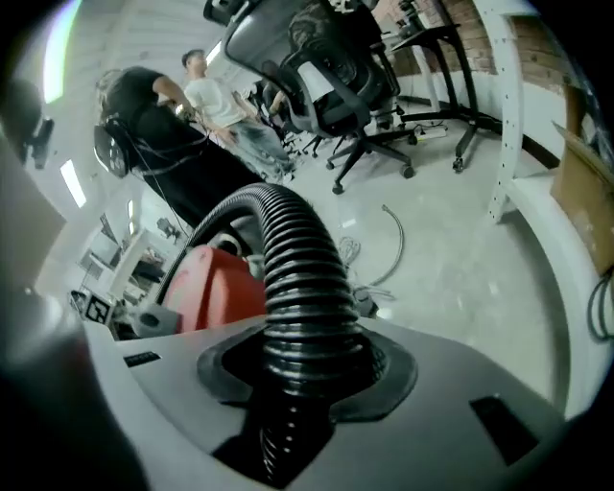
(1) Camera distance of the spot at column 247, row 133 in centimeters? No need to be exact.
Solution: about 114 centimeters
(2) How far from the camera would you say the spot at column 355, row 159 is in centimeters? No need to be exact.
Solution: about 77 centimeters
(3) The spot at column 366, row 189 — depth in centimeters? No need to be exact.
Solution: about 73 centimeters
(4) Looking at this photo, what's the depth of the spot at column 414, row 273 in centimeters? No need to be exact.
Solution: about 40 centimeters
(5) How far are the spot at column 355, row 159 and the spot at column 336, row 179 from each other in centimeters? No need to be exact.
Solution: about 18 centimeters
